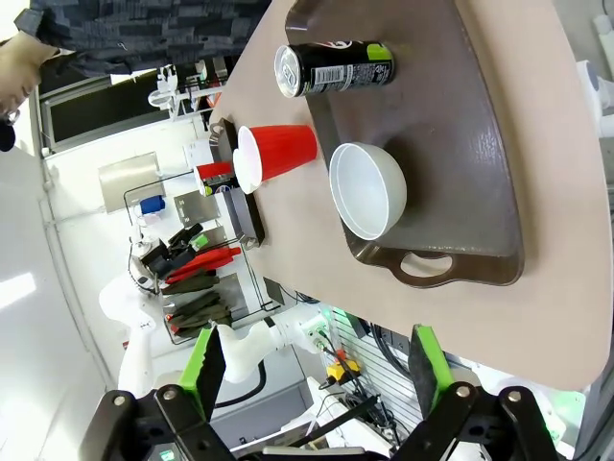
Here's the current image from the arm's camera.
[INFO] the spot at column 432, row 297 distance from viewpoint (metres): 0.41
[INFO] the spot at column 48, row 208 distance from lens (metres): 3.39
[INFO] lens-to-spot at column 82, row 235 distance (metres): 3.67
[INFO] more distant: the spot at column 188, row 201 or the spot at column 272, row 410: spot at column 272, row 410
[INFO] the spot at column 73, row 183 depth beyond the spot at column 306, row 33 (metres): 3.15
[INFO] measured distance the spot at column 82, row 235 to the spot at column 48, row 208 (metres): 0.57
[INFO] the spot at column 272, row 410 to the spot at column 73, row 183 dist (metres): 4.30
